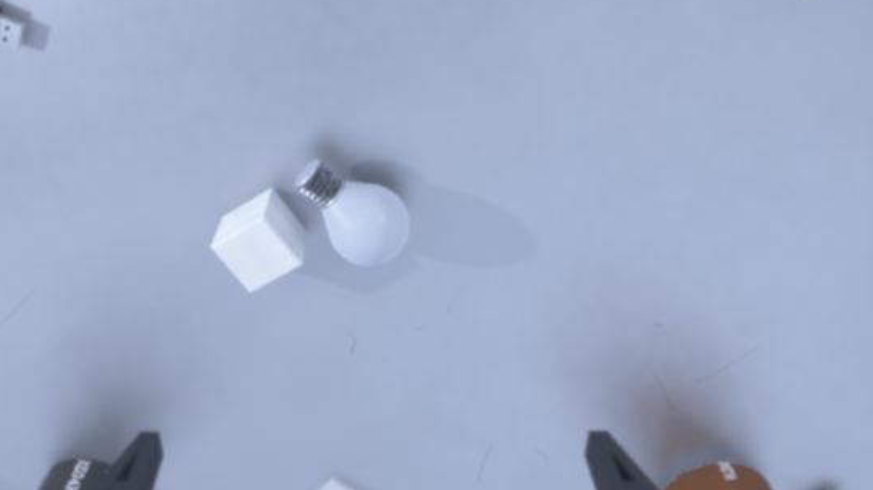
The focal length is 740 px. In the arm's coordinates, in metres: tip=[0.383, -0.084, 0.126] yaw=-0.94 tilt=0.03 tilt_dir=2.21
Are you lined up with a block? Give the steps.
Block: pixel (260, 240)
Spot straight below the gripper: (382, 64)
Offset right in the image ≈ -0.056 m
Offset up in the image ≈ -0.074 m
Image right, in the arm's axes = (cos(yaw), sin(yaw)) = (cos(-0.94), sin(-0.94)) = (0.590, -0.808)
Image up, in the arm's axes = (-sin(yaw), cos(yaw)) = (0.808, 0.590)
Move = offset right * image right + offset up * image up = -0.056 * (0.590, -0.808) + (-0.074) * (0.808, 0.590) = (-0.093, 0.002) m
Goal = tip + move = (0.383, -0.084) + (-0.093, 0.002) = (0.290, -0.082) m
Distance to move = sqrt((-0.093)^2 + 0.002^2) = 0.093 m
Lined up (within 0.02 m)? 0.093 >= 0.02, so no
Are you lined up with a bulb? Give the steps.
Bulb: pixel (357, 215)
Spot straight below the gripper: (382, 64)
Offset right in the image ≈ -0.011 m
Offset up in the image ≈ -0.059 m
Image right, in the arm's axes = (cos(yaw), sin(yaw)) = (cos(-0.94), sin(-0.94)) = (0.590, -0.808)
Image up, in the arm's axes = (-sin(yaw), cos(yaw)) = (0.808, 0.590)
Move = offset right * image right + offset up * image up = -0.011 * (0.590, -0.808) + (-0.059) * (0.808, 0.590) = (-0.054, -0.026) m
Goal = tip + move = (0.383, -0.084) + (-0.054, -0.026) = (0.329, -0.110) m
Distance to move = sqrt((-0.054)^2 + (-0.026)^2) = 0.060 m
Lined up (within 0.02 m)? 0.060 >= 0.02, so no
